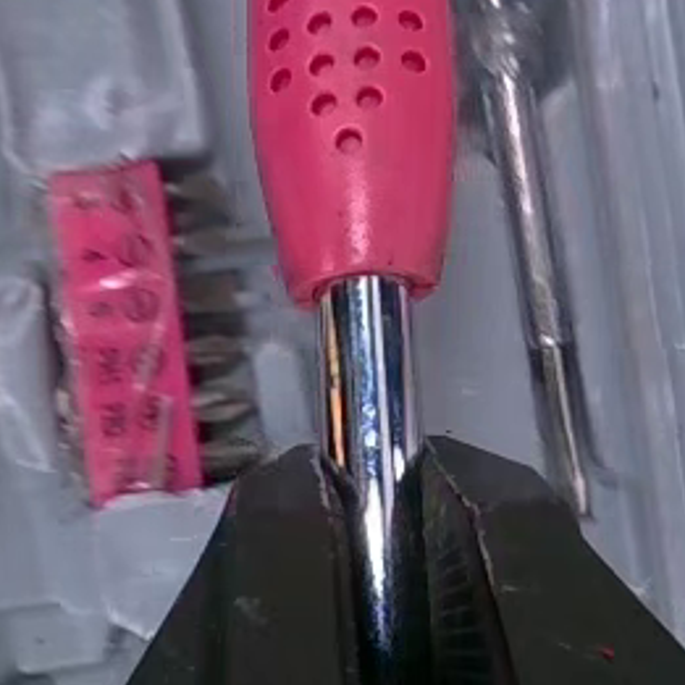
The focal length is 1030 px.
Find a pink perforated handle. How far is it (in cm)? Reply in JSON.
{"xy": [350, 30], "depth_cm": 10.2}
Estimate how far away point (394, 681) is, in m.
0.087
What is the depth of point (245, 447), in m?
0.150
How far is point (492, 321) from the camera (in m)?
0.146
